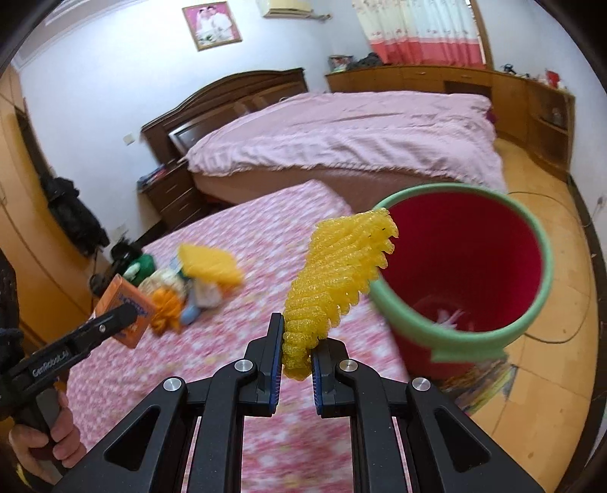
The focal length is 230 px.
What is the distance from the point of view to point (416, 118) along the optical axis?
80.3 cm

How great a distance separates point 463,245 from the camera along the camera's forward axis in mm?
318

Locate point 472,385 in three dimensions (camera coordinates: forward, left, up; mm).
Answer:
(281, -306, -221)

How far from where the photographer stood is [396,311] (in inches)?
7.56

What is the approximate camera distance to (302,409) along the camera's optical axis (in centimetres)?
16.4

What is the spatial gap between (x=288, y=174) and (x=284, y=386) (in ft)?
2.857

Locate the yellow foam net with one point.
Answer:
(338,269)

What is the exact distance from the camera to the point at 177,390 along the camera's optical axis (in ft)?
0.197

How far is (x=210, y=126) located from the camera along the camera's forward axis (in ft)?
5.973

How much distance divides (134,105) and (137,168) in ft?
1.996

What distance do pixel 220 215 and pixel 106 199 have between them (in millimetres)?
1832

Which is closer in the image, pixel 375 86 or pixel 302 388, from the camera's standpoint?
pixel 302 388

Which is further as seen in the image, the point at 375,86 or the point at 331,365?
the point at 375,86

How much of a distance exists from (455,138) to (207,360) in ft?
2.622

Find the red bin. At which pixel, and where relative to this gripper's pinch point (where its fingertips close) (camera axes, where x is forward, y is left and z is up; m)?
(465,265), offset (0.206, -0.290, 0.026)

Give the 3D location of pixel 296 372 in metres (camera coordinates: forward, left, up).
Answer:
(0.090, 0.001, -0.047)

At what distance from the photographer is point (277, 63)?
2.091 meters

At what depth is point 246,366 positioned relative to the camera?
0.249 ft

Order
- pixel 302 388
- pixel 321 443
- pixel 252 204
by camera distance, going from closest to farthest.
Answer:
pixel 321 443 → pixel 302 388 → pixel 252 204
